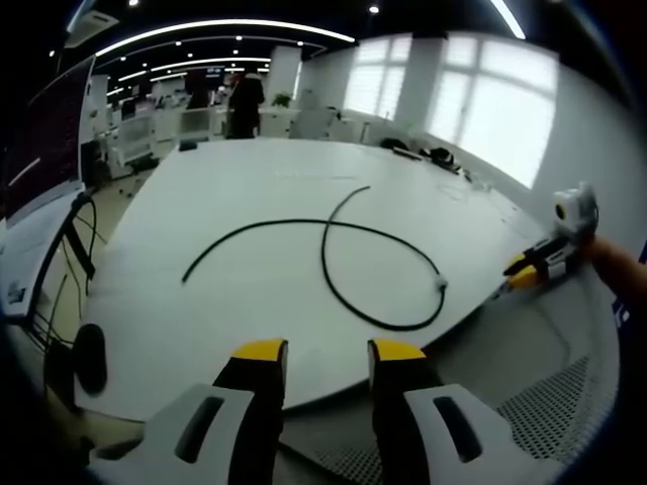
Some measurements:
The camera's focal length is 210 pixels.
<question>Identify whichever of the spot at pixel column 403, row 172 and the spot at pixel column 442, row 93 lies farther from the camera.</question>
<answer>spot at pixel column 442, row 93</answer>
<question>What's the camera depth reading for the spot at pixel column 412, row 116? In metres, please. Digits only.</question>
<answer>2.53</answer>
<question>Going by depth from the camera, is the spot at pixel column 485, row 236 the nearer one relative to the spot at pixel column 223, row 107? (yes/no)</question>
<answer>yes</answer>
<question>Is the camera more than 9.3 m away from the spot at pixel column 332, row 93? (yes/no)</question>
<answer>no</answer>
